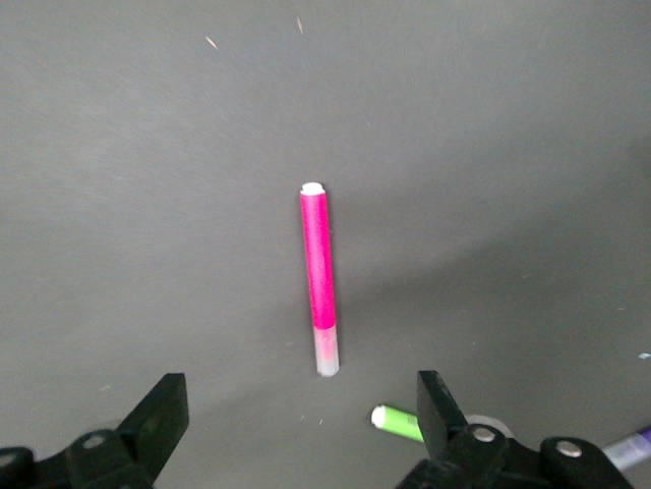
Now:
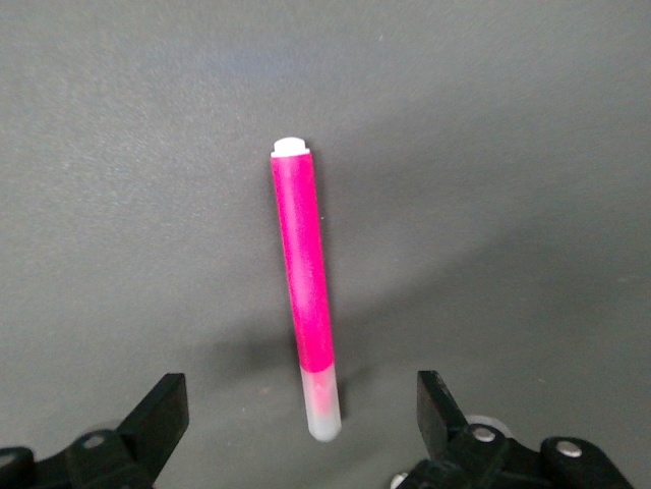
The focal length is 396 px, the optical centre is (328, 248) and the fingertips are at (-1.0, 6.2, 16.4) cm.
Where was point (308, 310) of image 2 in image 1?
[320, 290]
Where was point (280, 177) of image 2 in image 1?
[305, 207]
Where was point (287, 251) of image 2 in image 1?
[308, 252]
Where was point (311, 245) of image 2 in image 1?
[325, 248]
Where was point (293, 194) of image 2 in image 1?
[314, 217]
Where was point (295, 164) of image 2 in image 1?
[316, 199]
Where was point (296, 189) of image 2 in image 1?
[316, 215]
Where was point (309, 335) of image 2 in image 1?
[320, 306]
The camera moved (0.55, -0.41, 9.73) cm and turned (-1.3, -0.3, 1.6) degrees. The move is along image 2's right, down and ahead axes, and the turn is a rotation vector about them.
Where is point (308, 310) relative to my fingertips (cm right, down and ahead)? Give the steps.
Match in image 1: (320, 290)
Lens distortion: small
With the camera's turn undone = (320, 290) rotated by (1.3, 0.3, -1.6) degrees = (323, 281)
Shift in y = 281 − 310 = -29 px
Pixels from centre = 281 − 248 = 33 px
Depth = (focal length × move down − pixels from centre × move ahead) / shift = (396 × (-0.41) − 33 × 9.73) / (-29) = (-162.36 − 321.09) / (-29) = -483.45 / (-29) = 16.7 cm
Right of the camera = (x − centre x) × depth / focal length = (308 − 328) × 16.7 / 396 = -0.8 cm
Down from the camera = (y − centre y) × depth / focal length = (310 − 248) × 16.7 / 396 = 2.6 cm
From the fingertips = (right, down, depth) − fingertips = (-0.8, 2.6, 16.7) − (-1.0, 6.2, 16.4) = (0.2, -3.6, 0.3) cm
Is that point where the fingertips would close? no
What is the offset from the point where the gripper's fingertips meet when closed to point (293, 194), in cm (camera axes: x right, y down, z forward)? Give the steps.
Match in image 1: (314, 217)
Lens distortion: small
With the camera's turn undone = (314, 217) rotated by (1.3, 0.3, -1.6) degrees = (315, 208)
Shift in x = 315 − 293 = 22 px
Pixels from centre = 315 − 328 = -13 px
Depth = (focal length × move right − pixels from centre × move ahead) / shift = (396 × 0.55 − (-13) × 9.73) / 22 = (217.8 − (-126.49)) / 22 = 344.29 / 22 = 15.6 cm
Right of the camera = (x − centre x) × depth / focal length = (293 − 328) × 15.6 / 396 = -1.4 cm
Down from the camera = (y − centre y) × depth / focal length = (194 − 248) × 15.6 / 396 = -2.1 cm
From the fingertips = (right, down, depth) − fingertips = (-1.4, -2.1, 15.6) − (-1.0, 6.2, 16.4) = (-0.4, -8.3, -0.8) cm
Is that point where the fingertips would close? no
